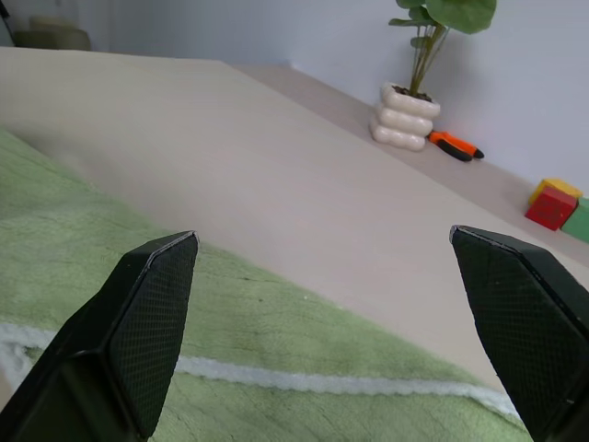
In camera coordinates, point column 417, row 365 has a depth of 22.2 cm.
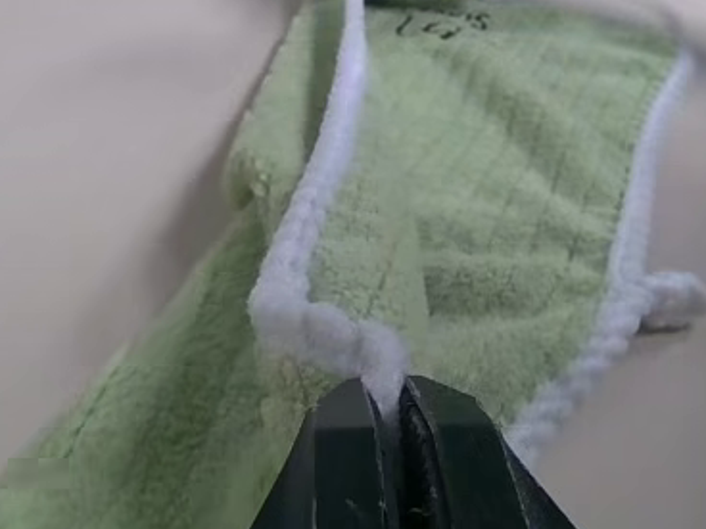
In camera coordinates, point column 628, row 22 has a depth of 42.6 cm.
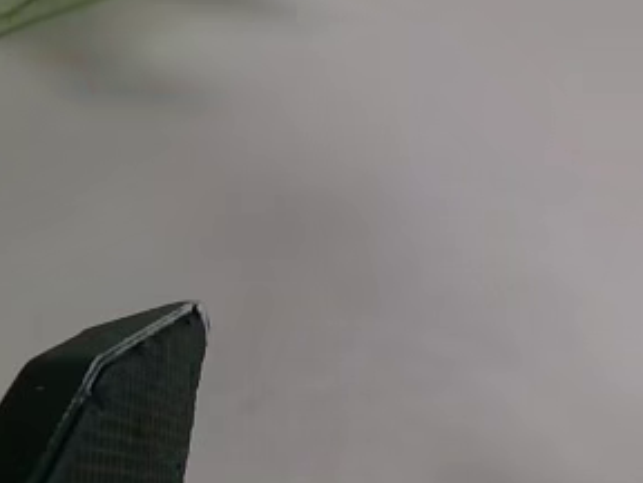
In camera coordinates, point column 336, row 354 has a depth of 23.6 cm.
